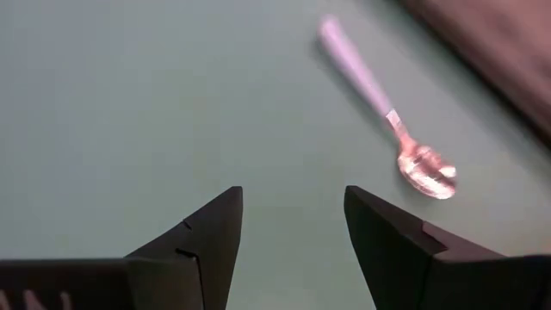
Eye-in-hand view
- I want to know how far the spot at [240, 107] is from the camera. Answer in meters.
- 0.219 m
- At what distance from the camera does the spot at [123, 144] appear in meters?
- 0.211 m
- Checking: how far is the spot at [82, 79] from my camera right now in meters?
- 0.226 m
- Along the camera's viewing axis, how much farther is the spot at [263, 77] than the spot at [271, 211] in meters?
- 0.030 m
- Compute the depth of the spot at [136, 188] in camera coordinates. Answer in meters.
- 0.201 m
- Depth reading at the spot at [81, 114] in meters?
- 0.218 m
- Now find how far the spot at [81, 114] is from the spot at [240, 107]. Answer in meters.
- 0.125 m
